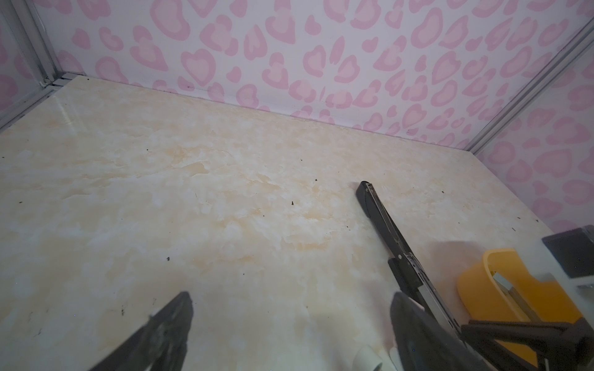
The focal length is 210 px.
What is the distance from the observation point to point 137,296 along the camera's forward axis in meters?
0.22

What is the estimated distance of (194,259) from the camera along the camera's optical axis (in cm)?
25.4

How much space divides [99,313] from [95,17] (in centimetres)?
50.2

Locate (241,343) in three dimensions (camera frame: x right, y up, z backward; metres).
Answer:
(-0.049, -0.152, -0.213)

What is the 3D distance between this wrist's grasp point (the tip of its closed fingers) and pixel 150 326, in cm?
5.2

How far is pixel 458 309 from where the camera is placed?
0.30m

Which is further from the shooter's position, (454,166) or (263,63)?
(454,166)

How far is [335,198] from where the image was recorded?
0.39m

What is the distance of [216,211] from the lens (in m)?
0.31

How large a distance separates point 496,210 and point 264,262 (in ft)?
1.95

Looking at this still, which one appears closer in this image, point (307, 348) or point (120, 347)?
point (120, 347)

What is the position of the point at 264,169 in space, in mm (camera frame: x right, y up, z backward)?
(-46, 28, -390)

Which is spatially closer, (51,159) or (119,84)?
(51,159)

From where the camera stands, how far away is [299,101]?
561 millimetres

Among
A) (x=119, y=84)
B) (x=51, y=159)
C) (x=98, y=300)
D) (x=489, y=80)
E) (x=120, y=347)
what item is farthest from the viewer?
(x=489, y=80)

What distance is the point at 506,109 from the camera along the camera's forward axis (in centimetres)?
64.6

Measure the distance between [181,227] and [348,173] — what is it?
1.091ft

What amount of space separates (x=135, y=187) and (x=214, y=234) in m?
0.13

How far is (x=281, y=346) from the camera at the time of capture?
8.68 inches

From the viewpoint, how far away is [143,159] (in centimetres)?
33.2

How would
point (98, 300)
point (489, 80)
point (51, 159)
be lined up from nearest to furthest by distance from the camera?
point (98, 300) < point (51, 159) < point (489, 80)

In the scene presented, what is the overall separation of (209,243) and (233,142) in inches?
8.32

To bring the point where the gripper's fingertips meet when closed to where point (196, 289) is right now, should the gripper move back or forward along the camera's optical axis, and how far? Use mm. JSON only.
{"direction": "forward", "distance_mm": 140}

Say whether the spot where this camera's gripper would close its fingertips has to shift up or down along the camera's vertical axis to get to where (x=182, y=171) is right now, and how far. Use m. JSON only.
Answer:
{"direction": "up", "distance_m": 0.072}

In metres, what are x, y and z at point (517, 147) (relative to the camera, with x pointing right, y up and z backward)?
(0.703, 0.108, -0.637)

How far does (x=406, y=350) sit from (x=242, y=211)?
0.864ft

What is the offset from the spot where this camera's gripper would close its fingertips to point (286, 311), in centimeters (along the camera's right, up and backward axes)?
(-0.3, -8.7, -14.9)
